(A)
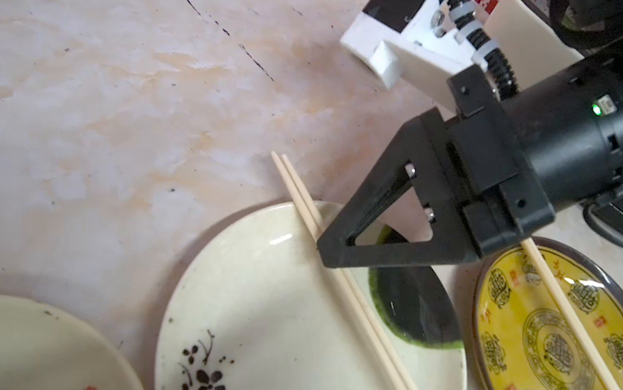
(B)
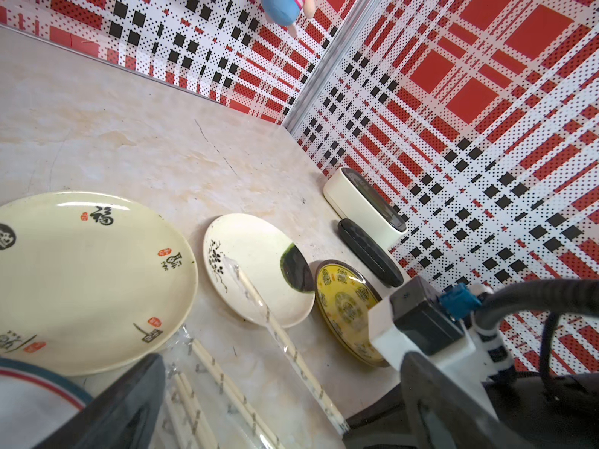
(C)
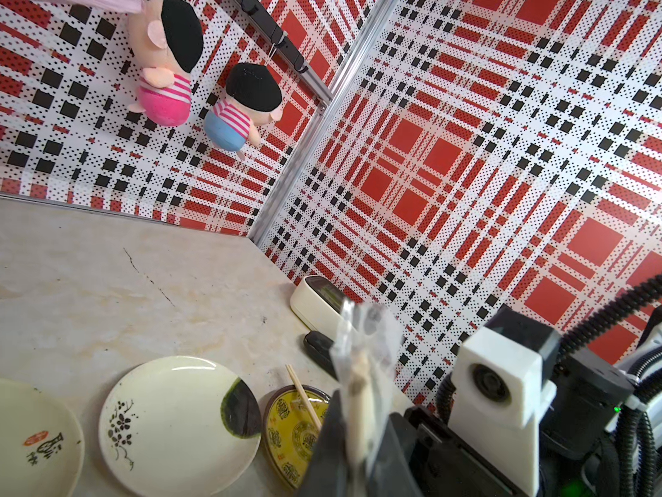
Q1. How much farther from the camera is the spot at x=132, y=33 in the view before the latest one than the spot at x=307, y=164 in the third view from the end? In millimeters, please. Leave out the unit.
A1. 193

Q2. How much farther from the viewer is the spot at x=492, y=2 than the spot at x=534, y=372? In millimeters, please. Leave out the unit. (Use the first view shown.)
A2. 314

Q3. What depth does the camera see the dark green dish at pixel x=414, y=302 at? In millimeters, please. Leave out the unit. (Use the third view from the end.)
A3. 204

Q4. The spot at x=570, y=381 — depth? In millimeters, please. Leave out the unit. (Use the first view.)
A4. 203

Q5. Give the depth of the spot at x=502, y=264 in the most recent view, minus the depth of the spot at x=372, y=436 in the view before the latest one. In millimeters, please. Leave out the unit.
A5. 384

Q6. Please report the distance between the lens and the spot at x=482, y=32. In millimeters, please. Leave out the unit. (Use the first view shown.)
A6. 179

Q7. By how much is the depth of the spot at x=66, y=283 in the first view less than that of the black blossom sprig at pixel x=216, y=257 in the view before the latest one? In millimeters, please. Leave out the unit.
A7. 93

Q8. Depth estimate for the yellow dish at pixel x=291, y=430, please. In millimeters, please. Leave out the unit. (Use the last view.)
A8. 364

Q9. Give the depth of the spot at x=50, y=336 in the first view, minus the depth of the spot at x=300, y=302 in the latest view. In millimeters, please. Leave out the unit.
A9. -443

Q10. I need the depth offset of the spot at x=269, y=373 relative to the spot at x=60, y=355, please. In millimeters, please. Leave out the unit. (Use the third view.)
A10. 135

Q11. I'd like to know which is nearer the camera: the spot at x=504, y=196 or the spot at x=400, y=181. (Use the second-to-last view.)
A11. spot at x=504, y=196

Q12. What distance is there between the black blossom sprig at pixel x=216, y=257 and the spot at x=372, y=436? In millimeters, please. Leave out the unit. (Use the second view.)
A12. 207

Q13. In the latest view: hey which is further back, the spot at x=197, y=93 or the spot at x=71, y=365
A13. spot at x=197, y=93

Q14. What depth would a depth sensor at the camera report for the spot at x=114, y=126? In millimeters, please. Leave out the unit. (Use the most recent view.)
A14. 531

